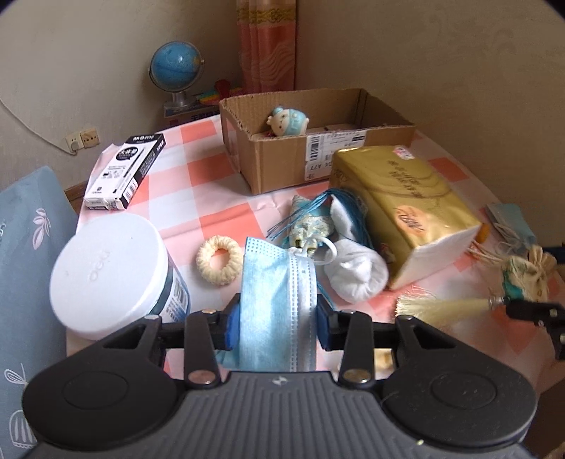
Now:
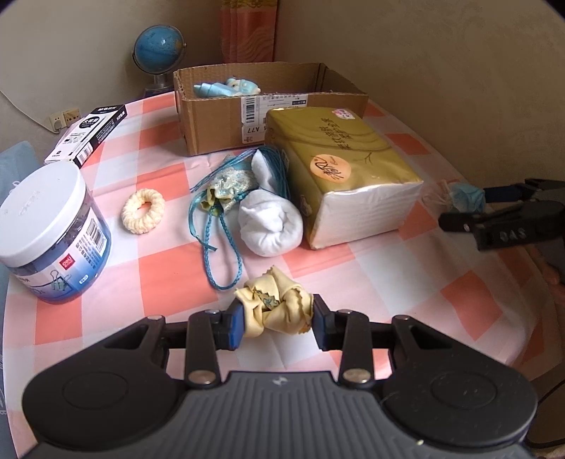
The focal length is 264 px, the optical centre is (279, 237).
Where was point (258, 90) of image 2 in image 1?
[307, 120]
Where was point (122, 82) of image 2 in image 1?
[139, 100]
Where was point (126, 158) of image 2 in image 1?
[179, 196]
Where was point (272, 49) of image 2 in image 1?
[294, 64]
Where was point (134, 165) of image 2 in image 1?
[192, 205]
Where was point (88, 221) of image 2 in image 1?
[174, 282]
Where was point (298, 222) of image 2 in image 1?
[385, 272]
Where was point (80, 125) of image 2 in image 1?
[117, 157]
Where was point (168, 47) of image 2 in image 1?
[186, 65]
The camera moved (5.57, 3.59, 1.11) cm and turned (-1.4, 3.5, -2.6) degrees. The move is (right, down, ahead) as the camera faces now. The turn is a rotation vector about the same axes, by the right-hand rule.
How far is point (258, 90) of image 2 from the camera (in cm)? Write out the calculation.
Match in image 1: (307, 120)
Lens distortion: too large to triangulate
Depth by eye ≈ 32.8 cm
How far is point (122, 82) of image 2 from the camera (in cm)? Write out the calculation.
Match in image 1: (139, 100)
Lens distortion: too large to triangulate
Depth by eye ≈ 88.6 cm
